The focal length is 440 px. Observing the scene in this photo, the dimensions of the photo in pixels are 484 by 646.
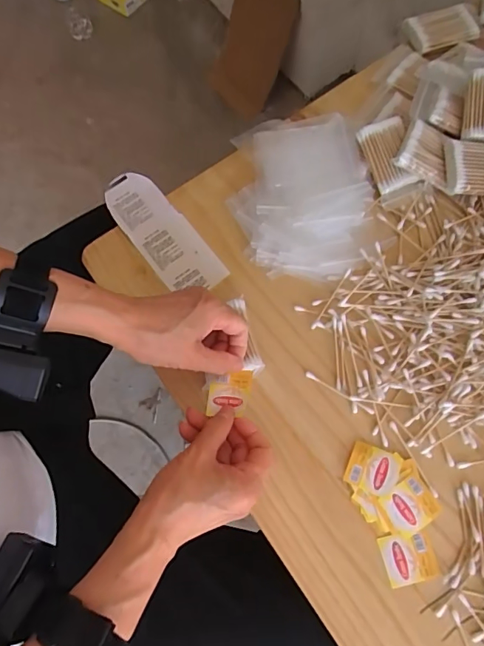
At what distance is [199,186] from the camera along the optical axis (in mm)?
498

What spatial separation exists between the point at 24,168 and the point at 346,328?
956 mm

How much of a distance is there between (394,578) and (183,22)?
130.8cm

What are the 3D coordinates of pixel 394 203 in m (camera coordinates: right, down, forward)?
(0.159, -0.123, 0.457)

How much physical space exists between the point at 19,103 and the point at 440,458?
1240 millimetres

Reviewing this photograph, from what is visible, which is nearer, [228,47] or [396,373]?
[396,373]

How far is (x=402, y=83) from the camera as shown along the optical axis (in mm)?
494

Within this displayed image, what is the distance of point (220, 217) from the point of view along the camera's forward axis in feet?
1.58

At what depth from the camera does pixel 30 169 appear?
1.06 meters

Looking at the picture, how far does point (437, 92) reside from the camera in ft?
1.52

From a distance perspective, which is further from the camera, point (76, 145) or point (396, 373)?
point (76, 145)

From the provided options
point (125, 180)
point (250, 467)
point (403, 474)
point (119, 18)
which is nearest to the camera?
point (250, 467)

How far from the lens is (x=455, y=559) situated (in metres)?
0.36

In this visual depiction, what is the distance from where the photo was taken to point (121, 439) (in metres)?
0.88

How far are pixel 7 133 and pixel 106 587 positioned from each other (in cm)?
119.0

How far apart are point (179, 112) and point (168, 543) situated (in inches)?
40.85

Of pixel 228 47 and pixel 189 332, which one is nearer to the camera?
pixel 189 332

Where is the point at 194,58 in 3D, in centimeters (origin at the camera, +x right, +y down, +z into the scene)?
(-11.8, -66.3, 111.2)

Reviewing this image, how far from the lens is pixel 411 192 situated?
459mm

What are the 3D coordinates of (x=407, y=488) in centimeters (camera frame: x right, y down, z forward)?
(14.3, 14.2, 37.9)

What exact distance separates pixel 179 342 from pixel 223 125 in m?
0.87

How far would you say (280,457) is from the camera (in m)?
0.40

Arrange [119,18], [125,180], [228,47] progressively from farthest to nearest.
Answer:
1. [119,18]
2. [228,47]
3. [125,180]
